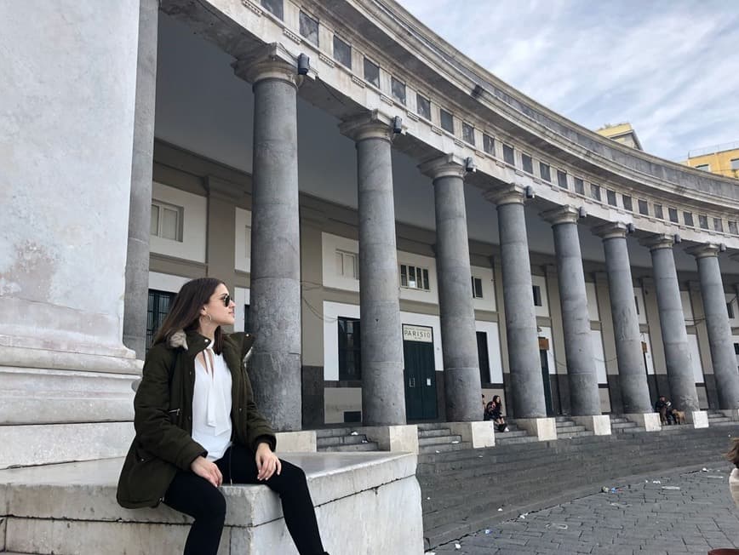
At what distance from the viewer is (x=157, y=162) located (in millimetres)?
16581

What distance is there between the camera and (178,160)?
17003 mm

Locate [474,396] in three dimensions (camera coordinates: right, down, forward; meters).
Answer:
(2.63, 2.98, 14.34)

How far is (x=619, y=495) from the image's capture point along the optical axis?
38.4ft

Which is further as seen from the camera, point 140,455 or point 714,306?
point 714,306

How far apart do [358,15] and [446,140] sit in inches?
174

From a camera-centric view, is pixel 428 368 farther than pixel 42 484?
Yes

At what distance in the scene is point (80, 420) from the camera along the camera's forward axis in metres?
4.16

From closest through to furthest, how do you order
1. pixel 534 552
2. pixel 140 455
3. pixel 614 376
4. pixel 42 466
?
pixel 140 455 → pixel 42 466 → pixel 534 552 → pixel 614 376

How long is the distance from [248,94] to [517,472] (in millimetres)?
11252

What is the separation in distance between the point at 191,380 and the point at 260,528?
76 cm

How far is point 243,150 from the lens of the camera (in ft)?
57.7

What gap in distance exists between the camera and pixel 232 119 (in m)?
15.9

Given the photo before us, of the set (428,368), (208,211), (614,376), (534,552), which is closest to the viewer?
(534,552)

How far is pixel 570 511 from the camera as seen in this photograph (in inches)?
400

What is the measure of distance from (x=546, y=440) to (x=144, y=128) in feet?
42.3

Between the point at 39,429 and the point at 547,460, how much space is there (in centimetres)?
1212

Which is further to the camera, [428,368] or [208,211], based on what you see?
[428,368]

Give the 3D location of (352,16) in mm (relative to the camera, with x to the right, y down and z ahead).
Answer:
(-390, -5823, 12778)

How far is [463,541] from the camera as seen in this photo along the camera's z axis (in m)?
8.03

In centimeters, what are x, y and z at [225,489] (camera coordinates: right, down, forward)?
(-66, 96, 261)

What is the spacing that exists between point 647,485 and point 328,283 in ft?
39.4

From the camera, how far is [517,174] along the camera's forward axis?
1828cm
